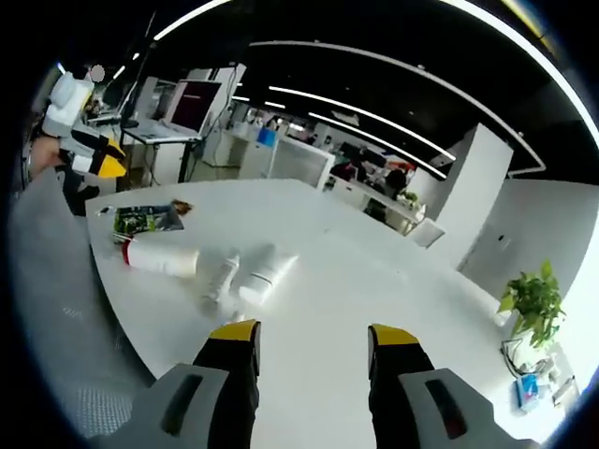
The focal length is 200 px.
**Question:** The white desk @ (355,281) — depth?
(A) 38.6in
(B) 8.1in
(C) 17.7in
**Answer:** C

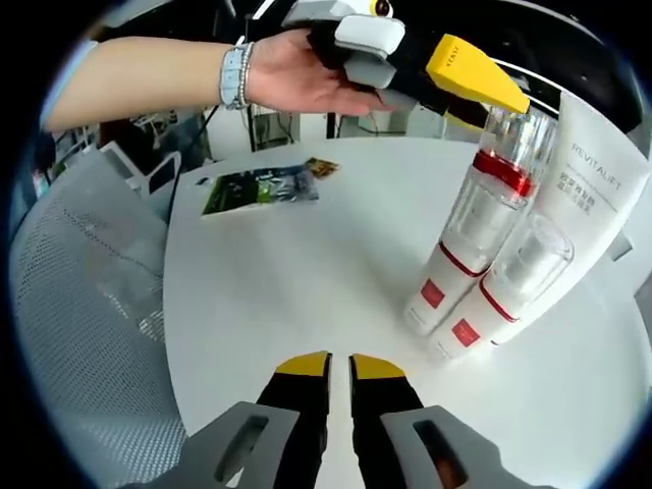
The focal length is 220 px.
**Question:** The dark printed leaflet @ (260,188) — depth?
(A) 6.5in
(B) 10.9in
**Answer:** B

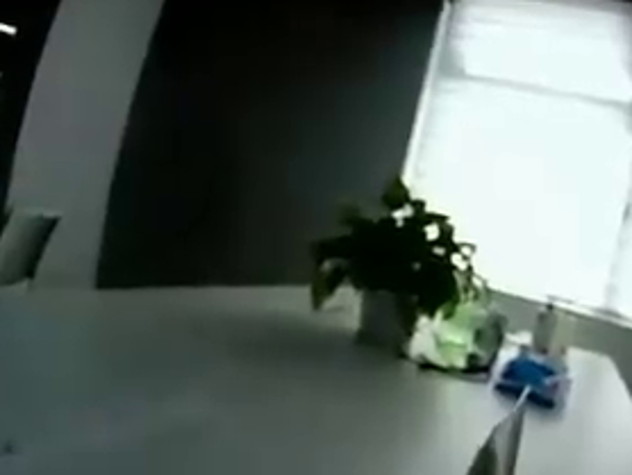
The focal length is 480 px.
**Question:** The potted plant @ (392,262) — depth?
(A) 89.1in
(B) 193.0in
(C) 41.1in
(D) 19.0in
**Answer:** C

